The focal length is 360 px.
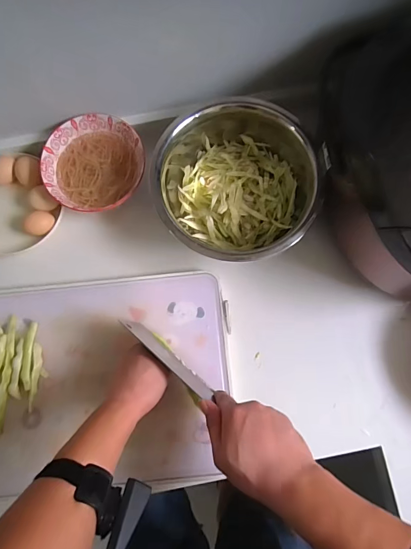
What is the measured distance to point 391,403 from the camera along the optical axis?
1.835 feet

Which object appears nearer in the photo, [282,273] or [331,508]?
[331,508]

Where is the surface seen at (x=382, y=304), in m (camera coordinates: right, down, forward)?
(0.284, 0.048, 0.570)

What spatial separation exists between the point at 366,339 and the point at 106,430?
41.5 cm

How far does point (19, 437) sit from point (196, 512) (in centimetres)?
54.0

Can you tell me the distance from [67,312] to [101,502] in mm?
311

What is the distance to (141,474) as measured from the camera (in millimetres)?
513

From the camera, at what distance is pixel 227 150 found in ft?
2.006

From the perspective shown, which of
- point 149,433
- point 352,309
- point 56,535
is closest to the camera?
point 56,535

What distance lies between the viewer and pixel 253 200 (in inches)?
22.61

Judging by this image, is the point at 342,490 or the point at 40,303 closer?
the point at 342,490

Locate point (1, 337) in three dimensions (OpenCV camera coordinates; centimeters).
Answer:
(-32.0, 9.9, 55.9)

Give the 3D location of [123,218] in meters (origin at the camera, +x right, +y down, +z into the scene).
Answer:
(-0.144, -0.098, 0.622)

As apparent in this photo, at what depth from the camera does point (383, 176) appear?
1.418 ft

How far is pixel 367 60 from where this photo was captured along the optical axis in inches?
17.61

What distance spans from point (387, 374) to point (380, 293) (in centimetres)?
13.0

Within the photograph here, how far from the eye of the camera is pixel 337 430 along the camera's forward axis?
563 mm

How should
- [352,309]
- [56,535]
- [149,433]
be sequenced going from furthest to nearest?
[352,309]
[149,433]
[56,535]

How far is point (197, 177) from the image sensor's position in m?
0.601

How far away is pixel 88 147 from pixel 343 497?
0.599 meters

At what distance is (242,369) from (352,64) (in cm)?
47.7

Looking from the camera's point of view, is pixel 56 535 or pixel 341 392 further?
pixel 341 392

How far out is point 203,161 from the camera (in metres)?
0.603
